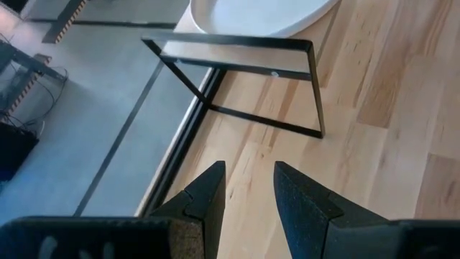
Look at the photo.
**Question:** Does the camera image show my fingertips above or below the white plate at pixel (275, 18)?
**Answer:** In the camera image, the fingertips are below the white plate at pixel (275, 18).

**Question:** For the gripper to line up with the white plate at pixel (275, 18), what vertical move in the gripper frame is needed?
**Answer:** 84 millimetres up.

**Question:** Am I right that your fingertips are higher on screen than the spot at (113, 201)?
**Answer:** Yes.

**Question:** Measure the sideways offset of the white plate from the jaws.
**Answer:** Roughly 35 millimetres right for the white plate.

